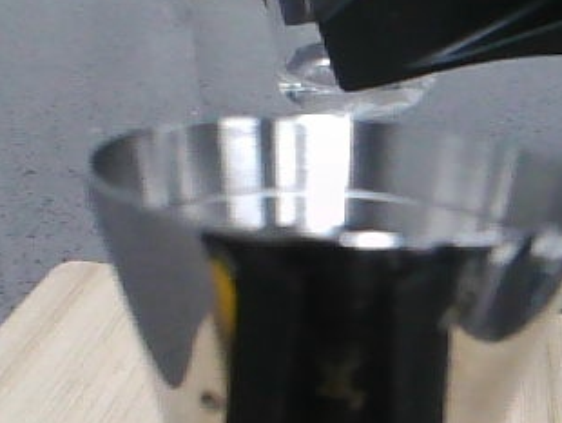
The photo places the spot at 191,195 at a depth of 9.8 centimeters.
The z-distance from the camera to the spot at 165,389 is 7.8 centimeters.
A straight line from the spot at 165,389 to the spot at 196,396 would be 0.6 centimeters long.
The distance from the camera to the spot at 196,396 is 7.3 centimeters.
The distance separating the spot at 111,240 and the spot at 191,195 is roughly 2.6 centimeters.
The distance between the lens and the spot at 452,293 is 6.2 centimeters.
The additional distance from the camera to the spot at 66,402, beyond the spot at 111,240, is 19.1 centimeters.
